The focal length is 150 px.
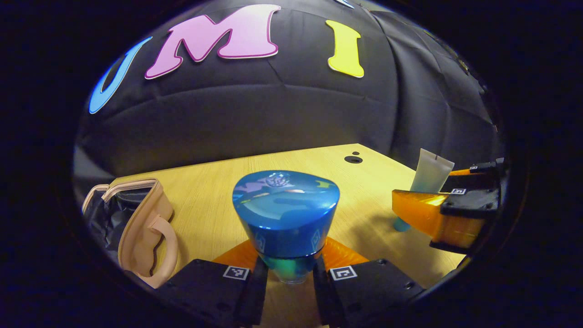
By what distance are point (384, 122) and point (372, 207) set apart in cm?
48.9

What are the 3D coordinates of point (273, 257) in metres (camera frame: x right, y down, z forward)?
(-0.012, 0.058, 0.069)

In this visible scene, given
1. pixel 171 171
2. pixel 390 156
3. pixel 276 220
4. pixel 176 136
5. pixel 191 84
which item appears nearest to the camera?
pixel 276 220

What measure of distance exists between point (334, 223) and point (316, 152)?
12.16 inches

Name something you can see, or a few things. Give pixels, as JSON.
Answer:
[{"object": "beige suitcase", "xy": [136, 223]}]

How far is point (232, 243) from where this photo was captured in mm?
167

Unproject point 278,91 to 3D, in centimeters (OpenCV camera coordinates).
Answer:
(-4.3, -22.7, 34.3)

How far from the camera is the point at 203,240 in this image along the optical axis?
164mm

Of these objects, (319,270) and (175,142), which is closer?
(319,270)

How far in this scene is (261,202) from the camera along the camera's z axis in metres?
0.07

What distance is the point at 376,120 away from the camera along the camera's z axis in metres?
0.51

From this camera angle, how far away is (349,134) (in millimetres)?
514

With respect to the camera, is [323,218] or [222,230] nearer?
[323,218]

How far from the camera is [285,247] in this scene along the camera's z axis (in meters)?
0.06

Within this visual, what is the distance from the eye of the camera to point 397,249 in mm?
133

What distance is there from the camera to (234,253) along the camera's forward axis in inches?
3.52

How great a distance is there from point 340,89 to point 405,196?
16.07 inches

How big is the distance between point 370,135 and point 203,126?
59.9 centimetres
